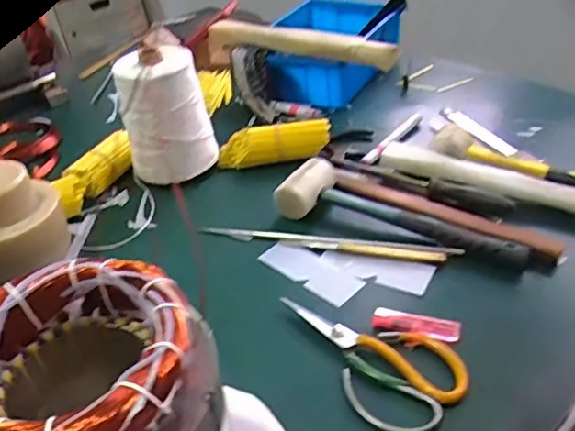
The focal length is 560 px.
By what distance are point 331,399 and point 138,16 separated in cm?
260.9

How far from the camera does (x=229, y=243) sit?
26.24 inches

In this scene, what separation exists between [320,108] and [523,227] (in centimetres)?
40.5

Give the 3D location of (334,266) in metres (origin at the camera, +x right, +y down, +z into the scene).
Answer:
(0.052, 0.056, 0.613)

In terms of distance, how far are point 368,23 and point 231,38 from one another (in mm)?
268

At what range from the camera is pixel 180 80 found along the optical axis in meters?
0.714

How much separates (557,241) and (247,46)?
562 millimetres

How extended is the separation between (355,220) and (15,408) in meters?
0.417

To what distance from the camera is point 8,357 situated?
13.42 inches

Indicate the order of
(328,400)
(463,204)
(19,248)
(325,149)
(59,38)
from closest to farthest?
(328,400) < (19,248) < (463,204) < (325,149) < (59,38)

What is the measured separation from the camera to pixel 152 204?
0.744 m

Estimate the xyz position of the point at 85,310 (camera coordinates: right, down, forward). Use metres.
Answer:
(-0.131, 0.062, 0.365)

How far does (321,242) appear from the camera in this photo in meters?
0.637

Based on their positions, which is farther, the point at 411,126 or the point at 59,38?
the point at 59,38

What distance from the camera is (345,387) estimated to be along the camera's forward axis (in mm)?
481

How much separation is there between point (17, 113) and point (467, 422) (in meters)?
0.905

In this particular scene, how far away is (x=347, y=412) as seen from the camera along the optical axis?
0.470 metres

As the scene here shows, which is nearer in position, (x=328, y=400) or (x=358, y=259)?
(x=328, y=400)

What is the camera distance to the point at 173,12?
8.560 feet

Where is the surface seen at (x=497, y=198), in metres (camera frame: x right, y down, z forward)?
(0.242, -0.020, 0.650)

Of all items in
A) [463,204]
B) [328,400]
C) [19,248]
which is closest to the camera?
[328,400]

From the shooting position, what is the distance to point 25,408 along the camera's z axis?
35.3 cm

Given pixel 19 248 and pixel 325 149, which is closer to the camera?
pixel 19 248
